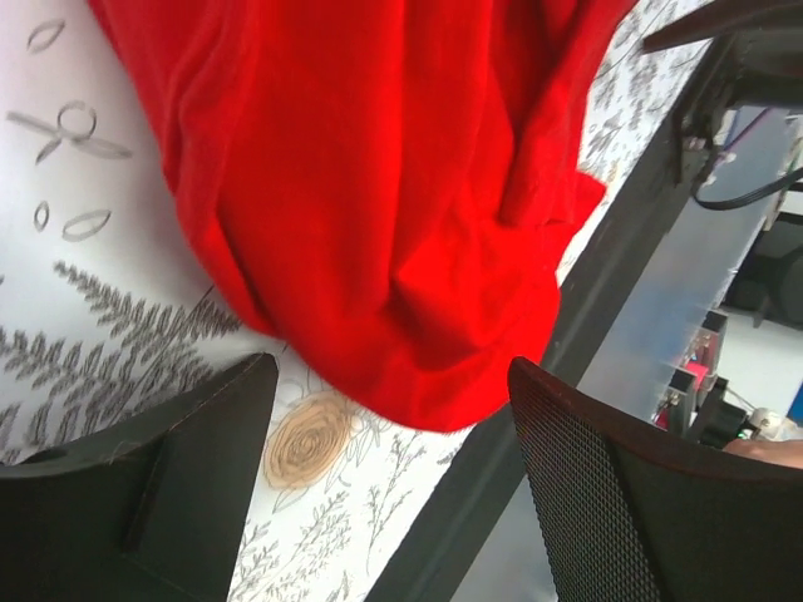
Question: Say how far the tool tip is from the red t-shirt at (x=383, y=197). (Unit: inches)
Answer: 2.4

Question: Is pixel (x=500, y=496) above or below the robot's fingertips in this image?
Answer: below

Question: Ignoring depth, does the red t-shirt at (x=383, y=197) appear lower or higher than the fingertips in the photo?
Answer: higher

